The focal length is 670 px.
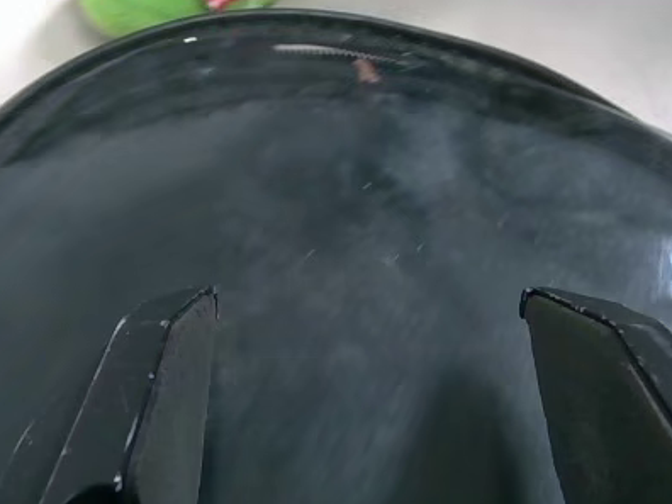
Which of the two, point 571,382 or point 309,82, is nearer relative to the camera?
point 571,382

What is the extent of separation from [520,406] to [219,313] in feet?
0.182

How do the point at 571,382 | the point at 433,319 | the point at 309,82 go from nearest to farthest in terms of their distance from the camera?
the point at 571,382, the point at 433,319, the point at 309,82

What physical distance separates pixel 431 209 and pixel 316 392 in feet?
0.159

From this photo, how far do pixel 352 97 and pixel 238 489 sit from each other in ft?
0.304

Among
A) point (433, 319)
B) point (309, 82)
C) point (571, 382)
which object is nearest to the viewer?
point (571, 382)

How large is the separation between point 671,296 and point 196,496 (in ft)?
0.323

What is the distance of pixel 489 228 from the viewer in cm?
13.9

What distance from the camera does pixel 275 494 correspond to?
103 mm

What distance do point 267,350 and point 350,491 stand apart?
0.029 metres

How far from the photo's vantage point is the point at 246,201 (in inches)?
5.53

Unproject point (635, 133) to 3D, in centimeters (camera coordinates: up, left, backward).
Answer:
(2.7, -6.7, -15.1)

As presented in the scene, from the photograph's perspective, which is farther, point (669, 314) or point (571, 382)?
point (669, 314)

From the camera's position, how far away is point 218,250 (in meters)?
0.133

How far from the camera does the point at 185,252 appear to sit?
13.2 cm

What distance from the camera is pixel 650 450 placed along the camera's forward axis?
0.068 m

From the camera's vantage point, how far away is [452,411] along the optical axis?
0.374ft

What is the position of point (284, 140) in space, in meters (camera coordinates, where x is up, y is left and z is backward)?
(0.025, 0.012, -0.149)

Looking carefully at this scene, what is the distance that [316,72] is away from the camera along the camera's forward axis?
159 mm

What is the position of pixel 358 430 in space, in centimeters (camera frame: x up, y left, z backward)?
(-3.0, -0.4, -11.1)

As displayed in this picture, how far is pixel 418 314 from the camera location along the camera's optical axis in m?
0.126

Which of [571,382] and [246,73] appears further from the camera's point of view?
[246,73]
